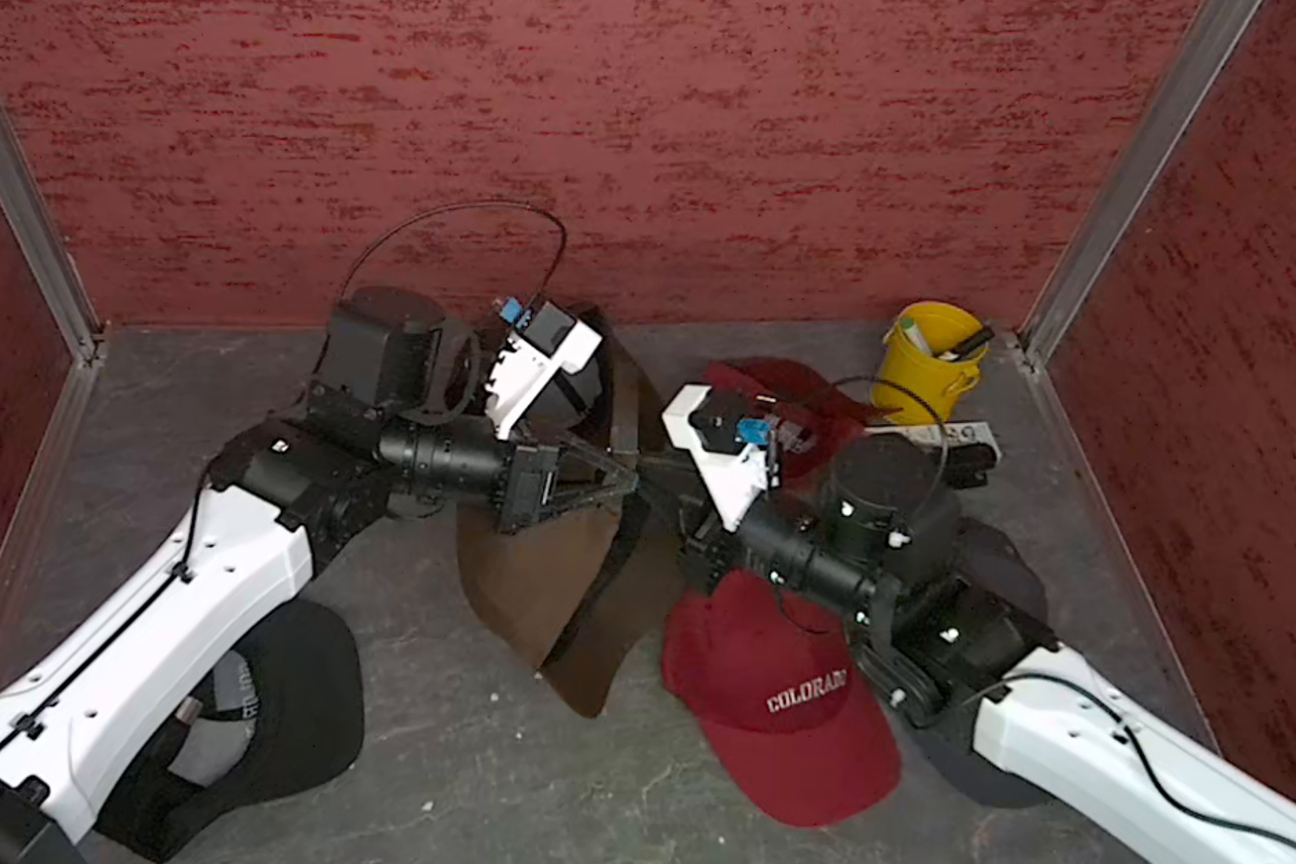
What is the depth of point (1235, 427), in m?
0.941
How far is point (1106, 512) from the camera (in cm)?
113.4
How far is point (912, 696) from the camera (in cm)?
55.7
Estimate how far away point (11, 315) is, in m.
1.114
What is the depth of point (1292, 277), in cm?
87.3
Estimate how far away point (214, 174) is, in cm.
108.7
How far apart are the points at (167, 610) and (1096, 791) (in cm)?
47.0
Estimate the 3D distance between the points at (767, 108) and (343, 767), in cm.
75.8
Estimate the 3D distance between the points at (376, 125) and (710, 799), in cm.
73.3
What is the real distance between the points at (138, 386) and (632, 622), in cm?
66.9
